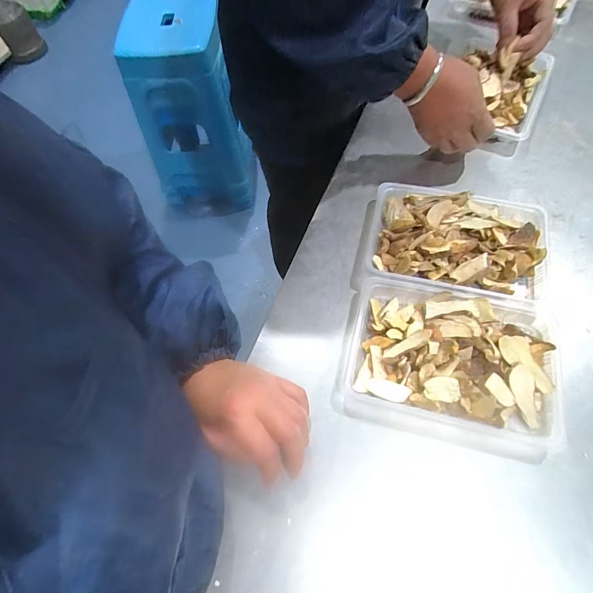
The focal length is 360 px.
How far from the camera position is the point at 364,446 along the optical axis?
36.4cm

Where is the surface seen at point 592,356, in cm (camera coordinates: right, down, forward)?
(31.6, 6.4, 38.5)

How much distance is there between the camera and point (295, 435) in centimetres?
31.7

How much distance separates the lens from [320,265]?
46.0cm

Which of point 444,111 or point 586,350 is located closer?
point 586,350

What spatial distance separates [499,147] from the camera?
1.732 feet

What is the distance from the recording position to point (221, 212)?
4.584ft

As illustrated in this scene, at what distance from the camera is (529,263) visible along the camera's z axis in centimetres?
40.9

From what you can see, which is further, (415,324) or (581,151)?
(581,151)

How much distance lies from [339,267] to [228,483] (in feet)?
0.890

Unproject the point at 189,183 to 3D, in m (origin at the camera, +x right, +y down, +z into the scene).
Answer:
(-0.399, -0.421, 1.344)

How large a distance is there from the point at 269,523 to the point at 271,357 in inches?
6.34

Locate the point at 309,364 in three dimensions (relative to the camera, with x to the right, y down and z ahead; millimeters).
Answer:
(15, 75, 400)

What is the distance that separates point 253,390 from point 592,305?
15.49 inches

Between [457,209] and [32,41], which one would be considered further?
[32,41]

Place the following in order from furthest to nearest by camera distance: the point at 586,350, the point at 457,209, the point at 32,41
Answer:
the point at 32,41
the point at 457,209
the point at 586,350

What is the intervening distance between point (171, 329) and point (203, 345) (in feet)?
0.116

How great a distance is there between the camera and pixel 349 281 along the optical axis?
44.2cm

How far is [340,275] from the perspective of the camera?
1.477 feet

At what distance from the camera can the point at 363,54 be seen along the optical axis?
0.386 metres

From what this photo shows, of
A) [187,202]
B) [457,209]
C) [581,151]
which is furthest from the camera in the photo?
[187,202]

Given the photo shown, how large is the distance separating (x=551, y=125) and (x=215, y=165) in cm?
102.0

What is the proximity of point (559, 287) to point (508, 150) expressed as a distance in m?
0.232
